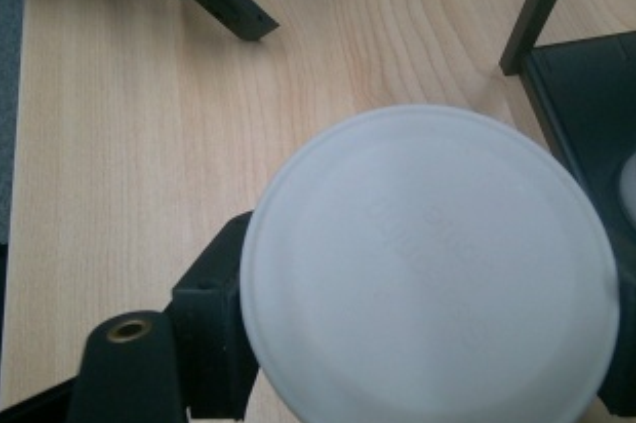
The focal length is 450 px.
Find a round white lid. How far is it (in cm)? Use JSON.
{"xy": [429, 296], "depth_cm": 7.0}
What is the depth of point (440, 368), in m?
0.066
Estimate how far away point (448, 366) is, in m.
0.066
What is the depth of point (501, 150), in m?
0.079
